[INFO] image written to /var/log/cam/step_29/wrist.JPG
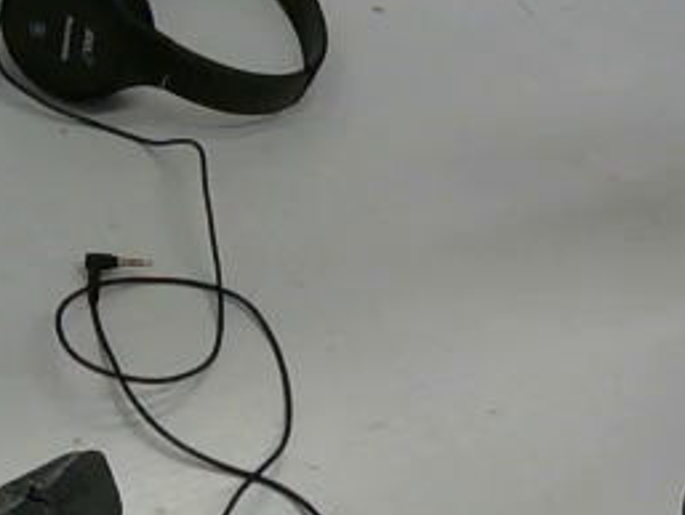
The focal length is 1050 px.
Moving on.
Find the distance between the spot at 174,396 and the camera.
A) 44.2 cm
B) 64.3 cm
A)
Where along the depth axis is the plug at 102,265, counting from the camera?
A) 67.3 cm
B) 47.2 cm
B)
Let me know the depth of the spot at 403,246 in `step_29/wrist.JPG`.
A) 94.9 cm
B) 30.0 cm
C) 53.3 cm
C)
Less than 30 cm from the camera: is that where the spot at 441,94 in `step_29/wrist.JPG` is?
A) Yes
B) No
B)
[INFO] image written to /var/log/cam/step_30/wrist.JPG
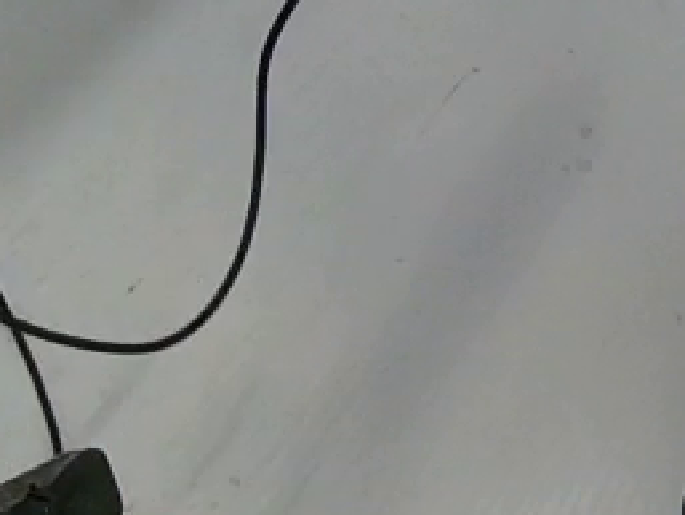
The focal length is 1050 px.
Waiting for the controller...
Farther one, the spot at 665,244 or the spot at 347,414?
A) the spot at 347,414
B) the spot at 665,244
B)
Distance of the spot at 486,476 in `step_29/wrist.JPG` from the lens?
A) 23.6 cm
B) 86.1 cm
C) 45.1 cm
C)
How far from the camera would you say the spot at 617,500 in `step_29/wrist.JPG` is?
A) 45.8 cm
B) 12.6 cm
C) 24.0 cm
A)
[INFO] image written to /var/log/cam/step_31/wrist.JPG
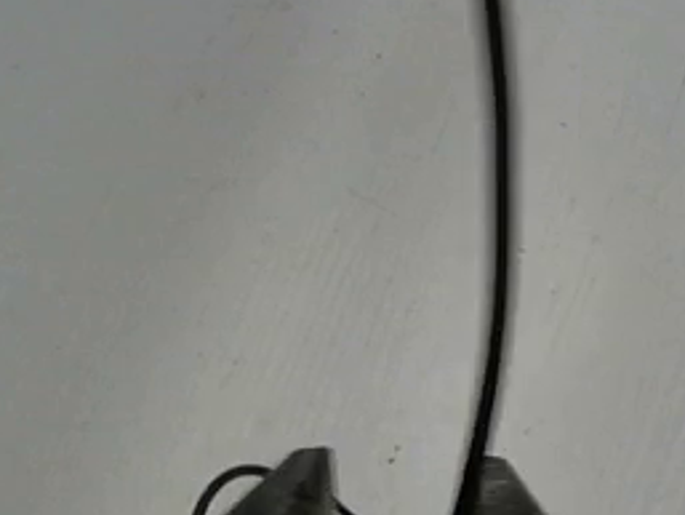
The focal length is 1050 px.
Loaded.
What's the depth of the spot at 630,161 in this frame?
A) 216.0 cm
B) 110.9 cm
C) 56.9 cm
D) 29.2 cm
D)
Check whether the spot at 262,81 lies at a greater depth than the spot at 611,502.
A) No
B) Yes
B)
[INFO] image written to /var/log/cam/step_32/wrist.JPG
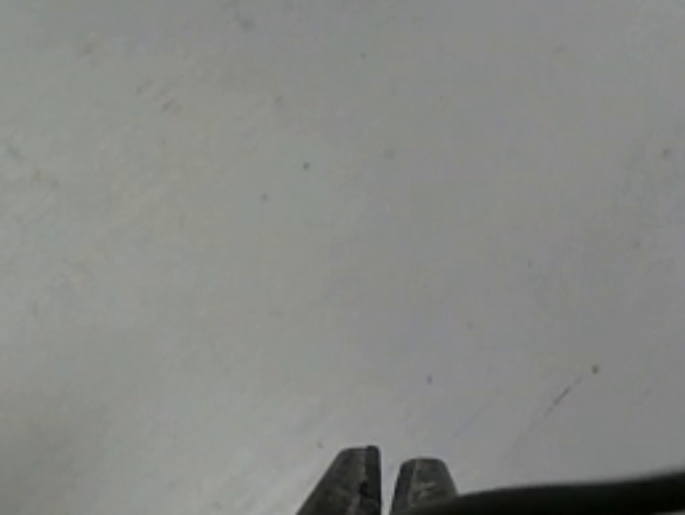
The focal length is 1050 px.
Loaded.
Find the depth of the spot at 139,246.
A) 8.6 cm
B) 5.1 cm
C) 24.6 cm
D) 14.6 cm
C)
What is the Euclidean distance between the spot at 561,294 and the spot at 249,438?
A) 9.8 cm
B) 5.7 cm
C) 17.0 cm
A)
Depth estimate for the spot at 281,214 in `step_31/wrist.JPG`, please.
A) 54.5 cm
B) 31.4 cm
B)
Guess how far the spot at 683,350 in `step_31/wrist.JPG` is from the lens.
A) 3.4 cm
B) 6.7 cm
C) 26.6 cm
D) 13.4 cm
C)
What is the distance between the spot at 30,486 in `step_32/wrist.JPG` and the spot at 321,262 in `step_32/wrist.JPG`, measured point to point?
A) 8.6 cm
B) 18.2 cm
A)
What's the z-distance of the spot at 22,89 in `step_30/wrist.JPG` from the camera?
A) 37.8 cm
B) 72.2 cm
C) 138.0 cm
A)
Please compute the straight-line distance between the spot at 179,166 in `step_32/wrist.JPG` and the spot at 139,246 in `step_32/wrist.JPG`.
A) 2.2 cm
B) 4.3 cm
A)
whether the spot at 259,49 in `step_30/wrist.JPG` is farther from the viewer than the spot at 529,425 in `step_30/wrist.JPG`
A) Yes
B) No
A)
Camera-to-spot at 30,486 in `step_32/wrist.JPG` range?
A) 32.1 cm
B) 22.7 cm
B)
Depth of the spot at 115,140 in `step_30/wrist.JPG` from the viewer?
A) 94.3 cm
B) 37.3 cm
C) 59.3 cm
B)
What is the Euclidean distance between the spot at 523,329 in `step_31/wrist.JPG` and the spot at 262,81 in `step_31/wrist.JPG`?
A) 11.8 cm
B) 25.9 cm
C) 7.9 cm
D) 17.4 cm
A)
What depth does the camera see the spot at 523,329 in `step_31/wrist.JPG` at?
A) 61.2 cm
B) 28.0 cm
B)
